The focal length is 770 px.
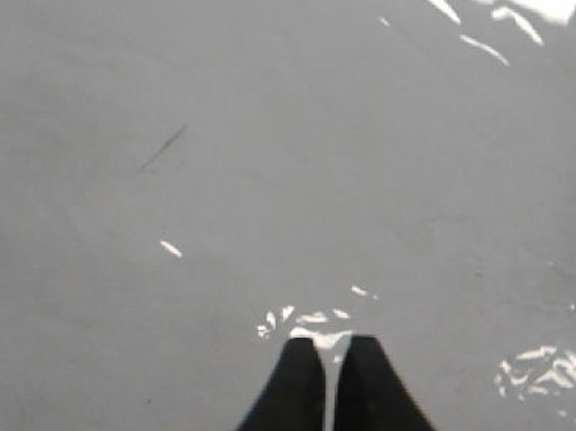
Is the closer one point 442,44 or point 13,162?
point 13,162

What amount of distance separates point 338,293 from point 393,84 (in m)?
0.064

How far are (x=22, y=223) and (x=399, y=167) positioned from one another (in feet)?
0.337

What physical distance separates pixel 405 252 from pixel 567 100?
0.247 ft

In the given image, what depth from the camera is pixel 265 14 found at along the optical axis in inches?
8.44

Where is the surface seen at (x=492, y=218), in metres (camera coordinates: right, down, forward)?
(0.061, 0.001, 0.228)

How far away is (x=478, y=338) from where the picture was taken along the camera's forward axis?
0.219m

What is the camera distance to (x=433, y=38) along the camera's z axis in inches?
8.94

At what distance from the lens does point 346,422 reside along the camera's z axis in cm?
10.2

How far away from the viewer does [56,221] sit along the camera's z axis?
0.645 ft

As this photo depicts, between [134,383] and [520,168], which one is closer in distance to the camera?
[134,383]

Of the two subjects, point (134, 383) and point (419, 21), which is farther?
point (419, 21)

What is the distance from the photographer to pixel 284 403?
3.63 inches

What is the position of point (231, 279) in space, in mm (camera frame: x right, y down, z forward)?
(-15, 17, 204)

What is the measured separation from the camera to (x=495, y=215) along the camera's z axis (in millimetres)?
228

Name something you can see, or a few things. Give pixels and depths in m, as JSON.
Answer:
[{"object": "board", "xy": [147, 64], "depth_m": 0.207}]

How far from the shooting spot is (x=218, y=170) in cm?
20.9
